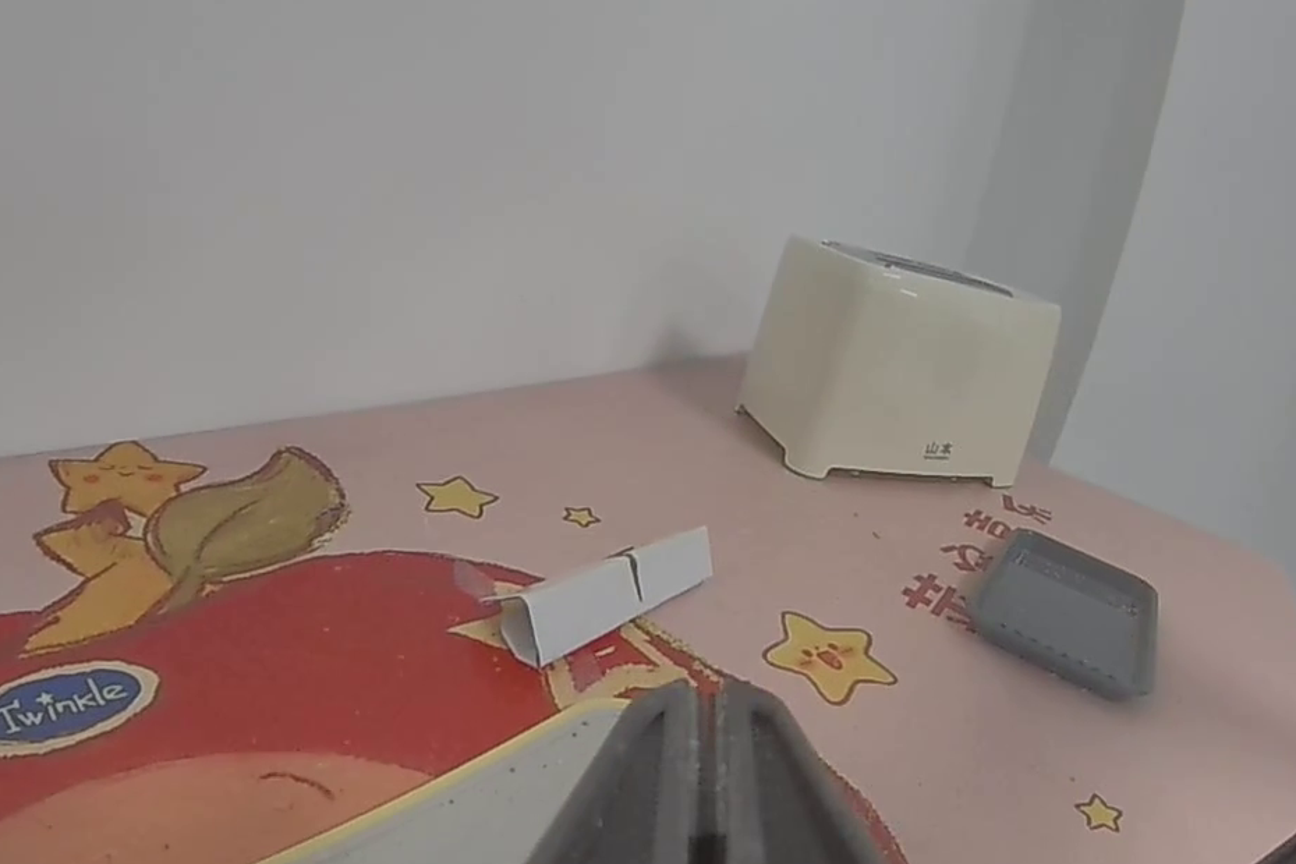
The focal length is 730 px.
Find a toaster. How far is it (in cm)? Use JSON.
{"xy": [882, 368], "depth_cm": 49.6}
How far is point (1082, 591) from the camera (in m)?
0.407
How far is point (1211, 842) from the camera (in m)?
0.216
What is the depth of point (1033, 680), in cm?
31.7
